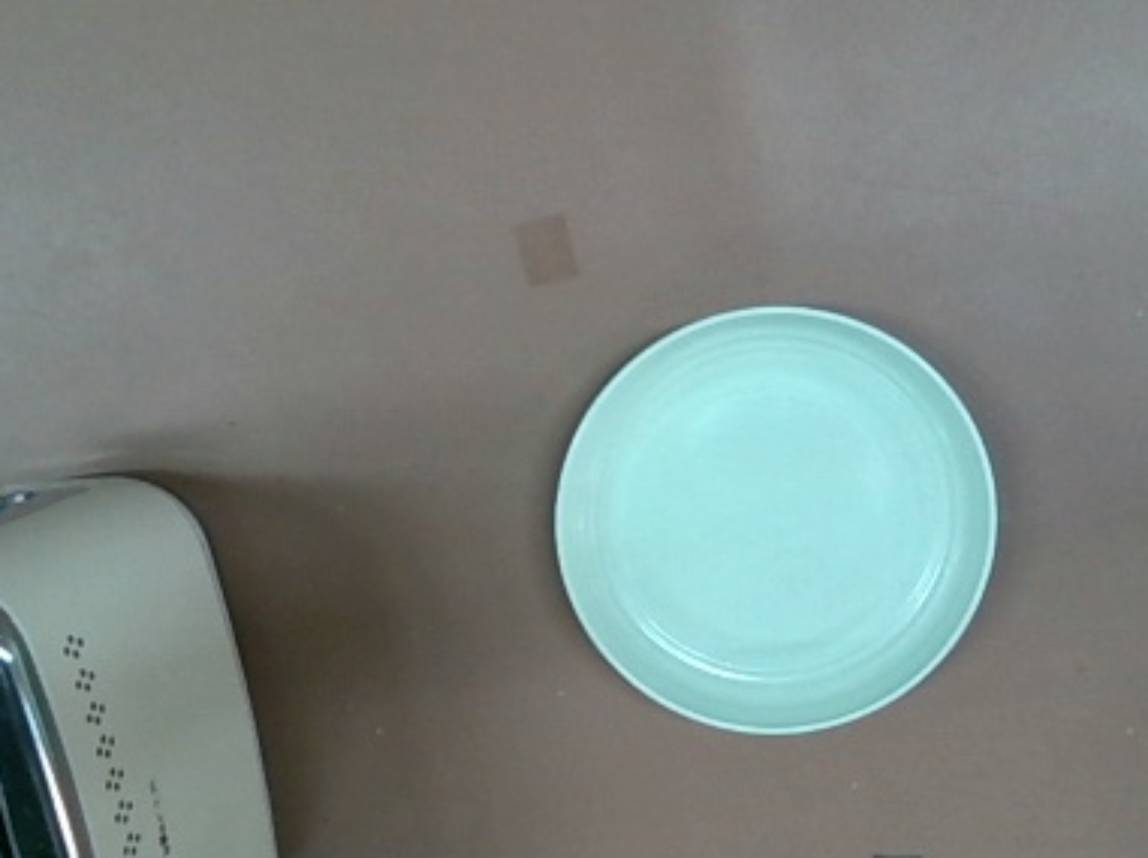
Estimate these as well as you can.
Would the mint-green plate at (772,495) be on the left or right hand side of a person looking over the camera's shoulder?
Answer:
Right
Would you be wrong to say the toaster is in neither the centre nor the right of the picture?
Answer:
No
